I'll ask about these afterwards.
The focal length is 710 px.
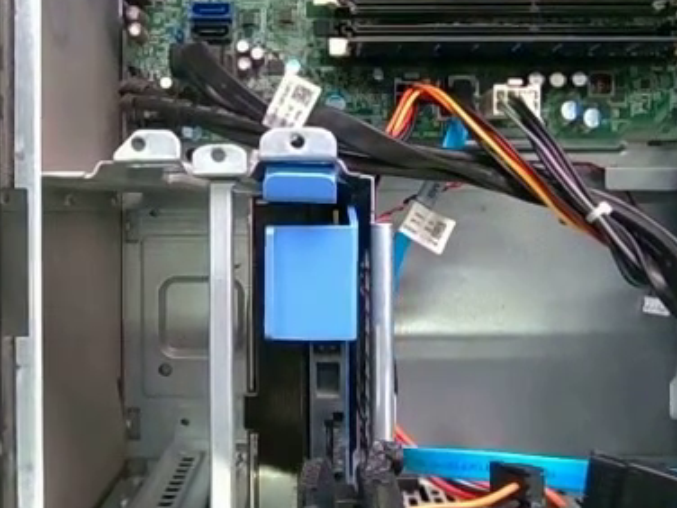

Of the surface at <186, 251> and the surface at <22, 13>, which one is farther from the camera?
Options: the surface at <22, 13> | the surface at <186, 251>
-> the surface at <186, 251>
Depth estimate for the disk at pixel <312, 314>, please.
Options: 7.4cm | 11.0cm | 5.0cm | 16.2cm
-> 16.2cm
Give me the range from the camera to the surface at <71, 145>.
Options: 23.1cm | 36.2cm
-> 23.1cm
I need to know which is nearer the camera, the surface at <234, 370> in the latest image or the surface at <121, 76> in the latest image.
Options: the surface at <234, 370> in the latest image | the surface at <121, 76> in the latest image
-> the surface at <234, 370> in the latest image
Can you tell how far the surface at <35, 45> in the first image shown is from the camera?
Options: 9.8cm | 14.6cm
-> 14.6cm
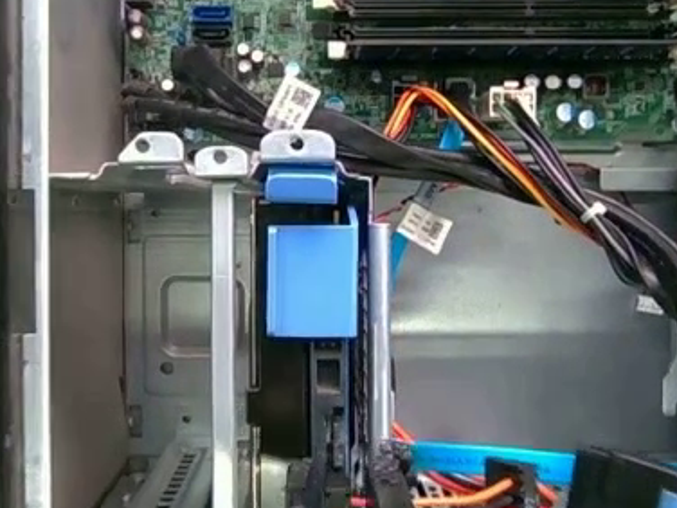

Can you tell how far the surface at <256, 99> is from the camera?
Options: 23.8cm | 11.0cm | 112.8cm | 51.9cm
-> 23.8cm
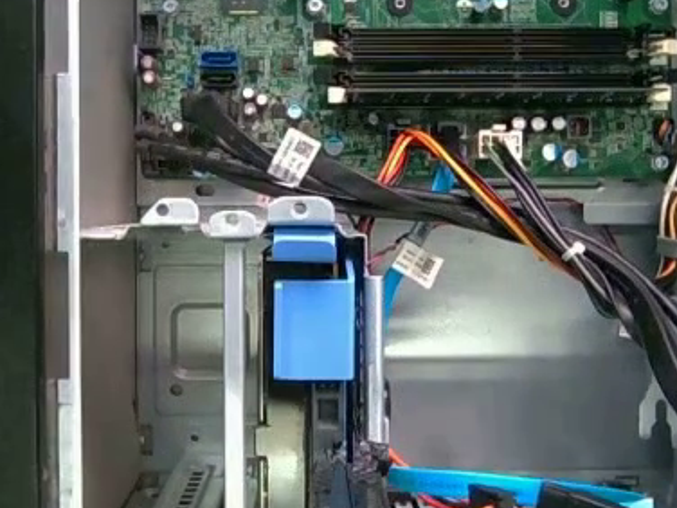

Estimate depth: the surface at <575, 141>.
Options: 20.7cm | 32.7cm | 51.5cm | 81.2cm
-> 32.7cm
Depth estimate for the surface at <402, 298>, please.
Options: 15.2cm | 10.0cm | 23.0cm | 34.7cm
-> 34.7cm
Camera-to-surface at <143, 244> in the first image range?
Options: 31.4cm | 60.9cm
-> 31.4cm
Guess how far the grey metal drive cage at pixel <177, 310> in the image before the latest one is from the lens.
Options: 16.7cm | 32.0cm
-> 32.0cm
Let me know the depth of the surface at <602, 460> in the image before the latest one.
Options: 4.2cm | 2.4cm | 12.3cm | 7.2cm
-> 12.3cm
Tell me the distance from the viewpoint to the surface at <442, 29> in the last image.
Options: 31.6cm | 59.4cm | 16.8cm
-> 31.6cm
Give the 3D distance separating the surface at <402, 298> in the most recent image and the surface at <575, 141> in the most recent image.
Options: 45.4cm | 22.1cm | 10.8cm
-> 10.8cm
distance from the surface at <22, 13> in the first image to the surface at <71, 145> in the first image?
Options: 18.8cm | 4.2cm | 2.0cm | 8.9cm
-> 8.9cm
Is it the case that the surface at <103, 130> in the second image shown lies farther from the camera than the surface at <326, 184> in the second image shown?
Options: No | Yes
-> Yes
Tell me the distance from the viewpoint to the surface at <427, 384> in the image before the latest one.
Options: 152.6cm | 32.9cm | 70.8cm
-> 32.9cm
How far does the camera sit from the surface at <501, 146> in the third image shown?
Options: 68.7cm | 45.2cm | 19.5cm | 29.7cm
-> 29.7cm
